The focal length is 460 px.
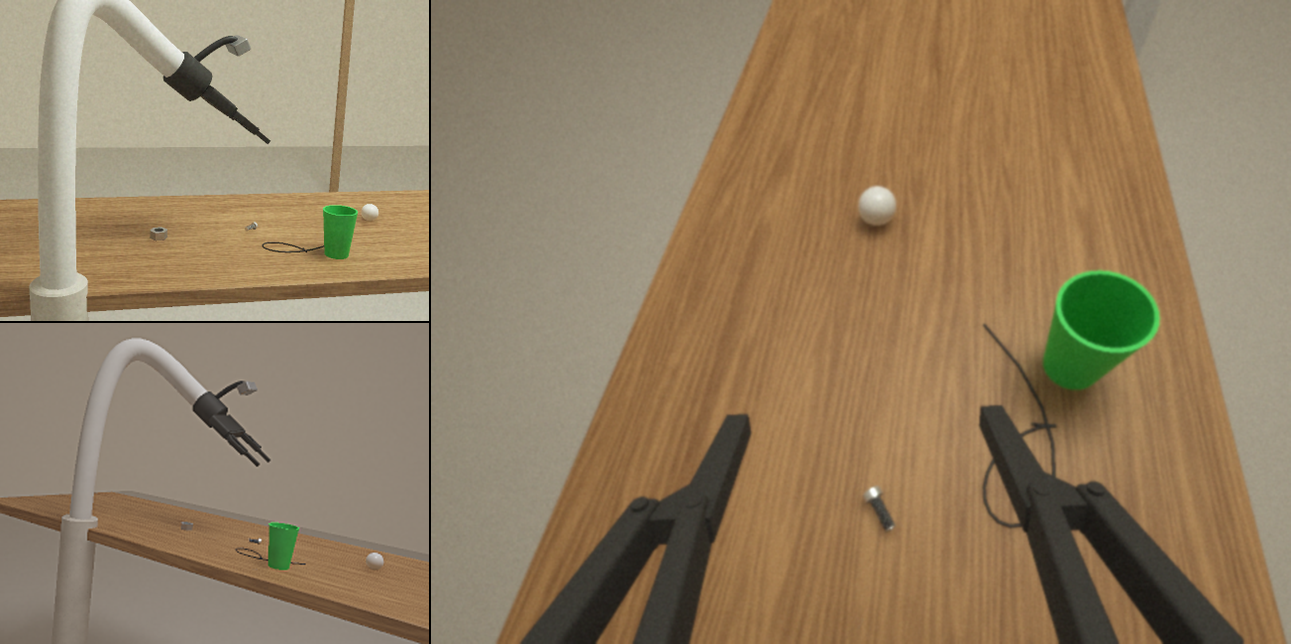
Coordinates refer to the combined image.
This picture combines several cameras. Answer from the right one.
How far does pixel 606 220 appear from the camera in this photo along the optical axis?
63.88 inches

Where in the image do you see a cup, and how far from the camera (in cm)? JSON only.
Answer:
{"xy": [1100, 322], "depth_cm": 37.1}

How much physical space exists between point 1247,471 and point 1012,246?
3.086ft

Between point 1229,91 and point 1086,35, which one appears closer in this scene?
point 1086,35

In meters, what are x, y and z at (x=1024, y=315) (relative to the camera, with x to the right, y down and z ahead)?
(0.150, -0.006, 0.427)

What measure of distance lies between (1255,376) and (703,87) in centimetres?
213.5

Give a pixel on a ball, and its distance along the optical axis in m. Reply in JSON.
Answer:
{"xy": [877, 205], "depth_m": 0.471}

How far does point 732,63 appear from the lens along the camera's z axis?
2.025m

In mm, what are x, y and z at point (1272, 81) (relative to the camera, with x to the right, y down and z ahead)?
(1396, -818, 1570)

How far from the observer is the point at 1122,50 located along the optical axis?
0.602 metres

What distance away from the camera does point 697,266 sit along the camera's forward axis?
19.87 inches

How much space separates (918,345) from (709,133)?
5.554 feet

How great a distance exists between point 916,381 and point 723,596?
223 millimetres

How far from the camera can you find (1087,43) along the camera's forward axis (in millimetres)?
618

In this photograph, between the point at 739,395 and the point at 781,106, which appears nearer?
the point at 739,395

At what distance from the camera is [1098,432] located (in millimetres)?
367

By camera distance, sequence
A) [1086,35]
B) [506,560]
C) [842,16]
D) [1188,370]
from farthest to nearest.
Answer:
[506,560], [842,16], [1086,35], [1188,370]

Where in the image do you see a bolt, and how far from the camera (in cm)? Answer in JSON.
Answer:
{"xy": [879, 507], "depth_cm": 34.8}

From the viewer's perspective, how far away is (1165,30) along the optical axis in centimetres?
177.8

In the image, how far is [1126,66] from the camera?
58.5cm
